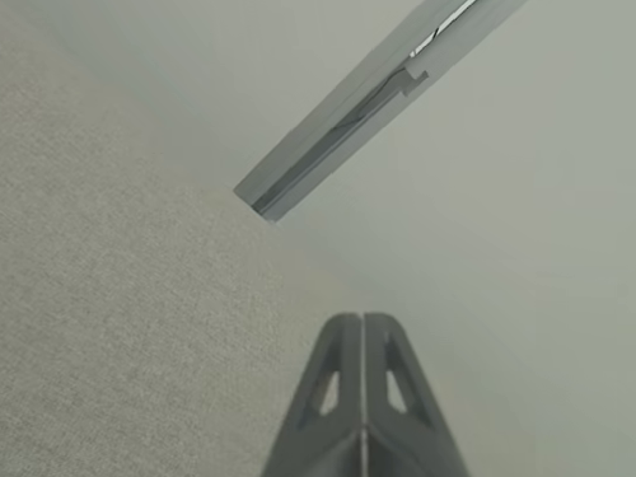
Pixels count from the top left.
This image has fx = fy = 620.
Checking: how far is the surface at (557,393) from my camera right now, in cm? No need to be exact. 91 cm
Distance of the surface at (56,402) from the lens, in cm? No need to be exact. 23 cm
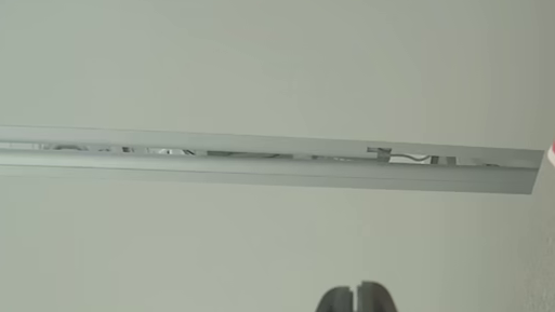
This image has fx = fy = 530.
Checking: how far is the surface at (447,94) from my camera right now, in cm? No need to be exact. 72 cm
Distance of the surface at (460,306) from the lens, in cm? No need to be exact. 89 cm
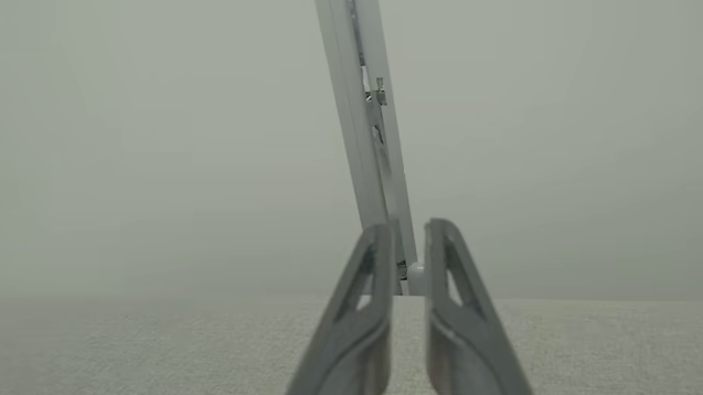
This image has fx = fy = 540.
Checking: how far is the surface at (39,107) from my camera right now, in cm? No need to be exact. 90 cm
Distance of the surface at (674,329) from the lens, in cm? No need to be exact. 35 cm
